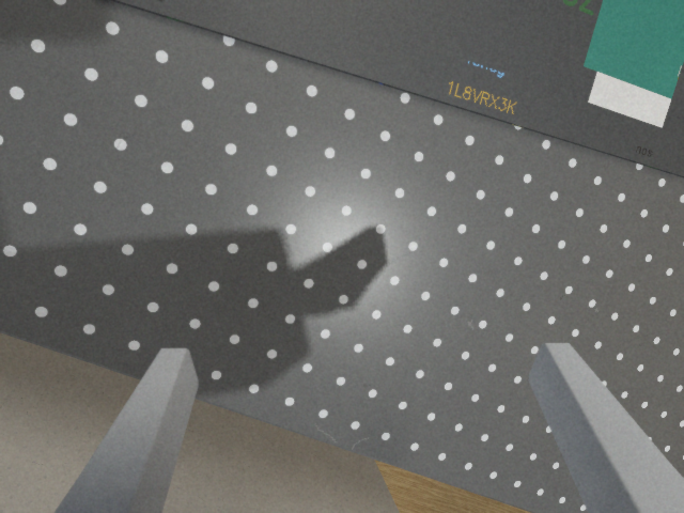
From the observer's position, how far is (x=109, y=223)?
17.3 centimetres

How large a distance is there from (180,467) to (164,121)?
1.521ft

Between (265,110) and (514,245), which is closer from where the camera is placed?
(265,110)

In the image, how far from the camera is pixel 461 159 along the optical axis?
0.203 m

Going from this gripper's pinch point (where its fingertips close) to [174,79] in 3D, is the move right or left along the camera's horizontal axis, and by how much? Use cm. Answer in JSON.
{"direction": "left", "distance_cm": 7.2}

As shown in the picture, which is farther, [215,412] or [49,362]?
[215,412]

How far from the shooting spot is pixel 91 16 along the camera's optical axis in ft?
0.517

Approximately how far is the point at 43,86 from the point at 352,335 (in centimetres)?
16.1

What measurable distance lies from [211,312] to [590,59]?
21.4cm

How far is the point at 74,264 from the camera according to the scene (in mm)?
173

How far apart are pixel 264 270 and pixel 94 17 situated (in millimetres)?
115

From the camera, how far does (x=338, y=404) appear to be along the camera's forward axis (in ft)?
0.701

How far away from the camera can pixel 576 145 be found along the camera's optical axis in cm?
21.6

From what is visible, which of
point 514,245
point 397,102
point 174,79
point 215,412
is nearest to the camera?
point 174,79

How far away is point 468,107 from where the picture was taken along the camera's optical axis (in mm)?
196

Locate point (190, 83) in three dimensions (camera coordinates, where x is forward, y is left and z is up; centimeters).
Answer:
(17.0, 6.0, 6.8)

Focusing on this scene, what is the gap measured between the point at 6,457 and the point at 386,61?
48.4cm

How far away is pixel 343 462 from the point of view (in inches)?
27.30

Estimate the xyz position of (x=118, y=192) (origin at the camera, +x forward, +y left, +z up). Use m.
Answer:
(0.171, 0.089, 0.025)

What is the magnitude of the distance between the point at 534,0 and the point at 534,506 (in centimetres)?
27.5

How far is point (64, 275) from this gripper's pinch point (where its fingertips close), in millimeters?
131

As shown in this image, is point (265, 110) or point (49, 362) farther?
point (49, 362)

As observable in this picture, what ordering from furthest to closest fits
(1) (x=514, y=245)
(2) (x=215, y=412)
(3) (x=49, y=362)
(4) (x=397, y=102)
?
(2) (x=215, y=412)
(3) (x=49, y=362)
(1) (x=514, y=245)
(4) (x=397, y=102)

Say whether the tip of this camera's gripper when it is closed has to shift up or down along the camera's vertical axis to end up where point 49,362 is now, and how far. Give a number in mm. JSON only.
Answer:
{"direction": "down", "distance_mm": 110}

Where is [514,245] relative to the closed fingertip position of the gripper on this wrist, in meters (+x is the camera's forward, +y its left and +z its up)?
(0.097, -0.081, 0.036)

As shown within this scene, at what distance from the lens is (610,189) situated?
22.6cm

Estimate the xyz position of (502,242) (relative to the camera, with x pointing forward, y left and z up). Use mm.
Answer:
(217, -81, 7)
